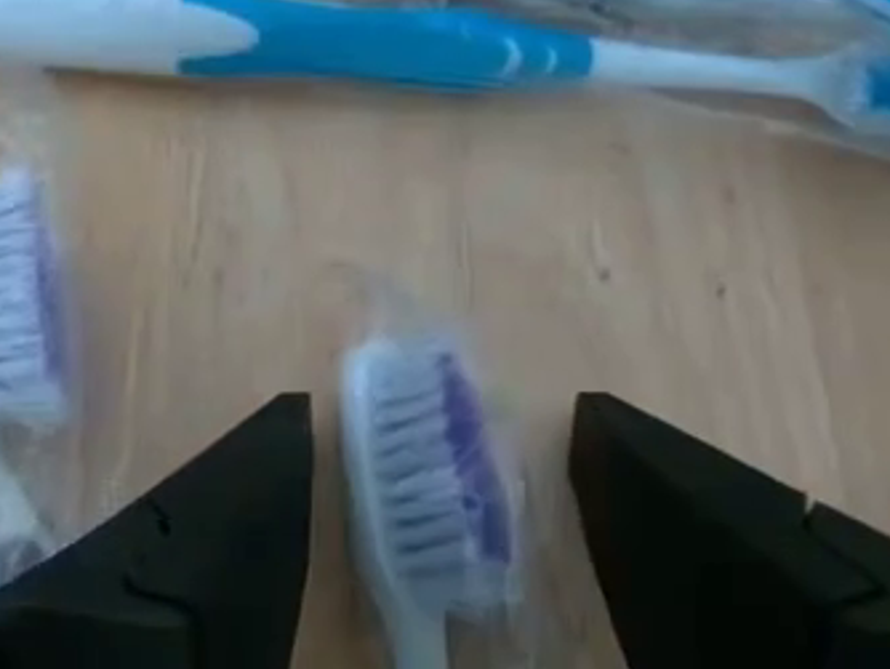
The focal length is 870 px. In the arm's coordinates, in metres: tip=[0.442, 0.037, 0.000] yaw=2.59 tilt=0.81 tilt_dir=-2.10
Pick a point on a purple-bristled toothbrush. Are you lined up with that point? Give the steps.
Purple-bristled toothbrush: at (435, 513)
Going straight down, the gripper lands at: (441, 424)
Gap right in the picture ≈ -0.002 m
Gap up in the picture ≈ -0.013 m
Picture right, in the arm's axes = (cos(yaw), sin(yaw)) = (cos(2.59), sin(2.59)) = (-0.852, 0.524)
Picture up, in the arm's axes = (-sin(yaw), cos(yaw)) = (-0.524, -0.852)
Move = gap right × picture right + gap up × picture up = -0.002 × (-0.852, 0.524) + (-0.013) × (-0.524, -0.852) = (0.009, 0.010) m
Target = tip + move = (0.442, 0.037) + (0.009, 0.010) = (0.451, 0.047) m
Distance to move = √(0.009² + 0.010²) = 0.013 m
Lined up (within 0.02 m)? 0.013 < 0.02, so yes
